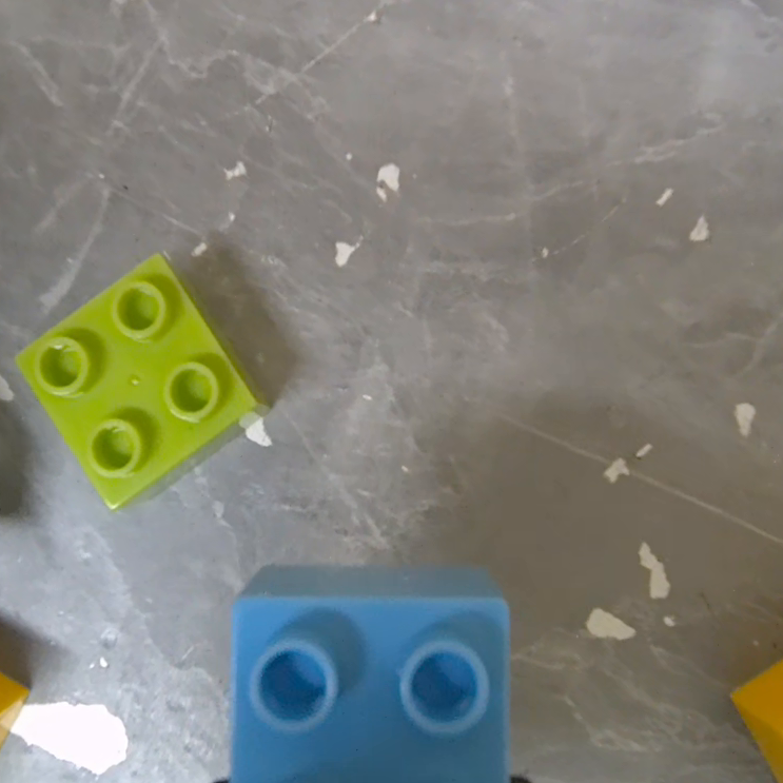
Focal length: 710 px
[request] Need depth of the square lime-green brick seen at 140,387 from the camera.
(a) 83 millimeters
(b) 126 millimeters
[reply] (b)
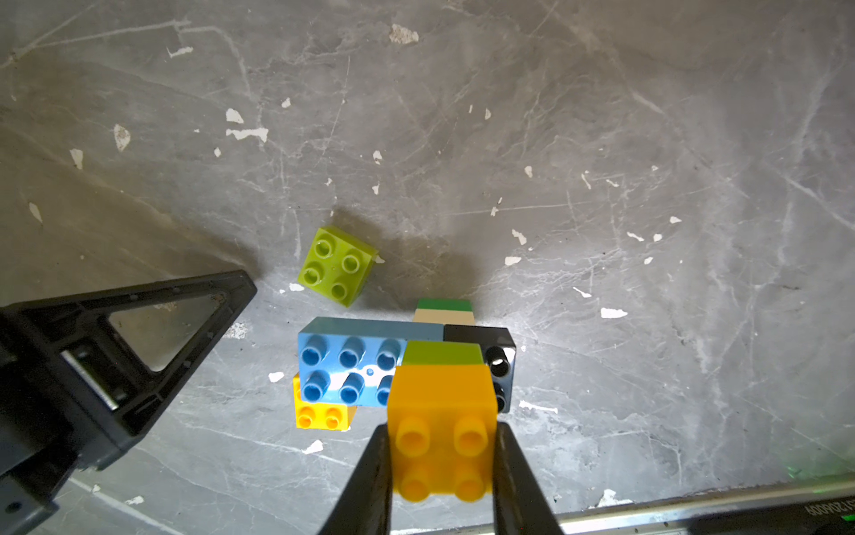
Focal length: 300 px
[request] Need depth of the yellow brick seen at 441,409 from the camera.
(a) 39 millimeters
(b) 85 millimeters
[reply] (b)
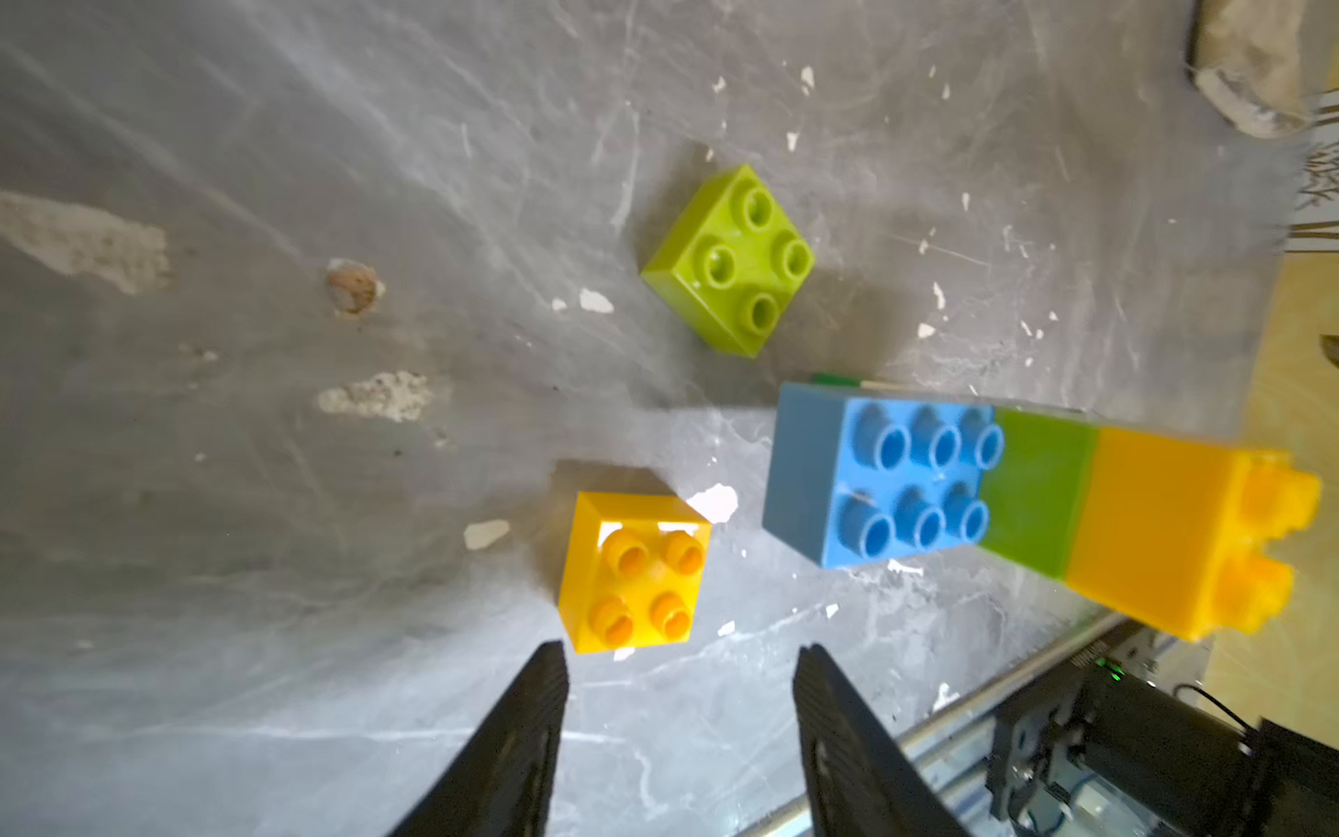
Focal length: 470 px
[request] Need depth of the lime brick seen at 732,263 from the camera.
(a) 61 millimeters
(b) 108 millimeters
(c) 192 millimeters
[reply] (b)
